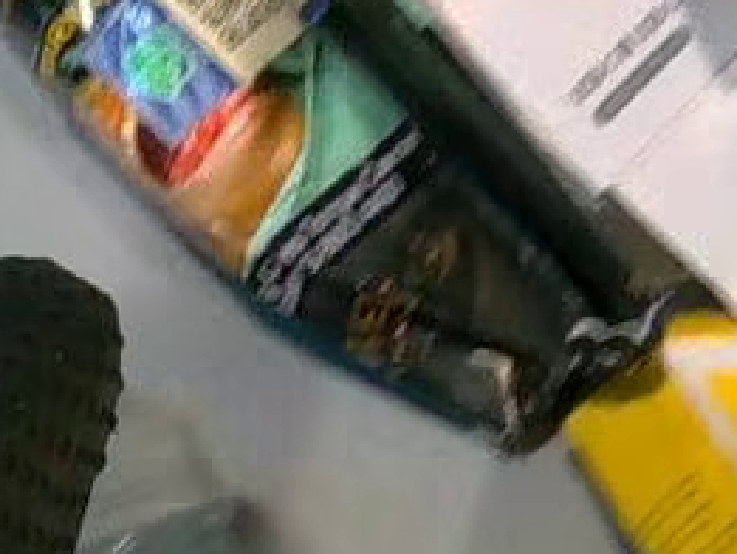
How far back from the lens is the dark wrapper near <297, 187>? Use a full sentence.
Seen from the camera, the dark wrapper near <297, 187> lies at a depth of 6.2 inches.
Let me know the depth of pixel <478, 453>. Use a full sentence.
The range from the camera to pixel <478, 453> is 6.6 inches.
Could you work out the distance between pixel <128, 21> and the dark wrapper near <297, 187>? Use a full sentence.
The Euclidean distance from pixel <128, 21> to the dark wrapper near <297, 187> measures 1.3 inches.
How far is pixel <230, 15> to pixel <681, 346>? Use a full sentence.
The distance of pixel <230, 15> from pixel <681, 346> is about 3.1 inches.
